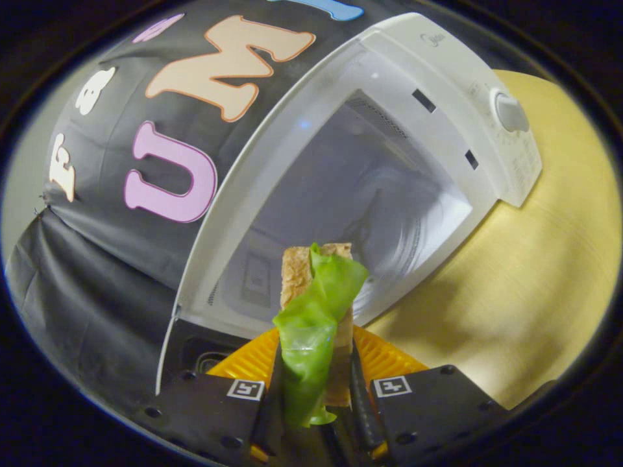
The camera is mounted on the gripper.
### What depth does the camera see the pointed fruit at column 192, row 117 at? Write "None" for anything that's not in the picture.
None

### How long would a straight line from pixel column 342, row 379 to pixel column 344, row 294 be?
6 cm

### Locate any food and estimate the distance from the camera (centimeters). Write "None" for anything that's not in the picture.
column 313, row 318, 10 cm

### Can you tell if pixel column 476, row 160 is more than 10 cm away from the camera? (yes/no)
yes

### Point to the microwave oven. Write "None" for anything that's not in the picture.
column 403, row 97

